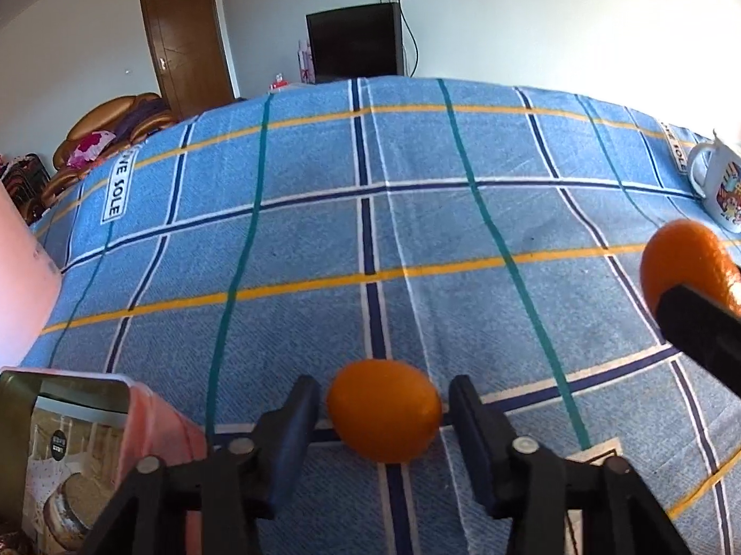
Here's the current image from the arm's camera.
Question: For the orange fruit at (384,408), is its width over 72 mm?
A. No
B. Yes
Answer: A. No

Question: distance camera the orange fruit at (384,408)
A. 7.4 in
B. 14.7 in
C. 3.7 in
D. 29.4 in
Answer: C. 3.7 in

